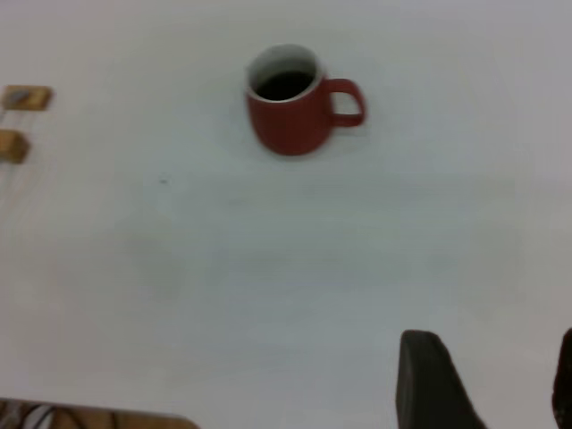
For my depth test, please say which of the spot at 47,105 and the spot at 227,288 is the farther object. The spot at 47,105
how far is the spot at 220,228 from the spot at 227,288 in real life 6.1 centimetres
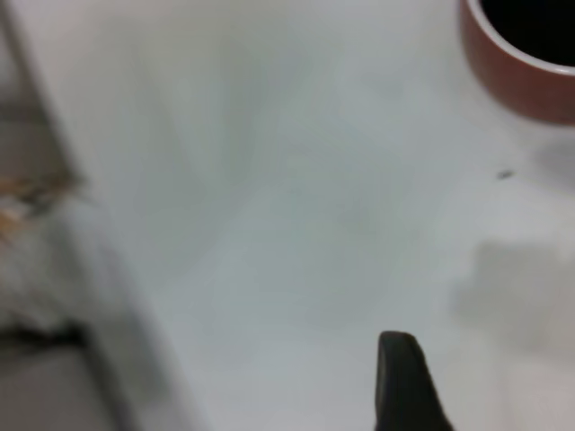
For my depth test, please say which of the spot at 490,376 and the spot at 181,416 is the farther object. The spot at 181,416
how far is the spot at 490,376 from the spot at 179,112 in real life 23.7 centimetres
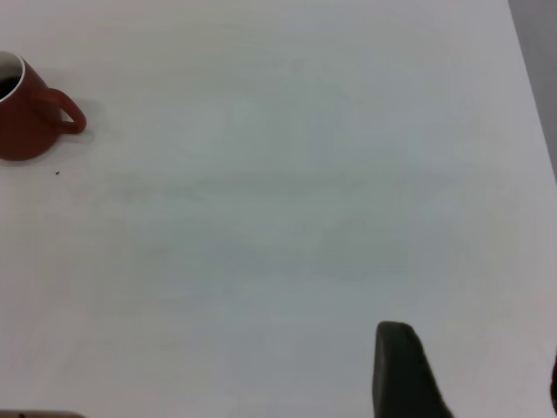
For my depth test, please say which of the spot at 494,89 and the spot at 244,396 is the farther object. The spot at 494,89
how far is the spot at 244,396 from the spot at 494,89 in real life 39.2 centimetres
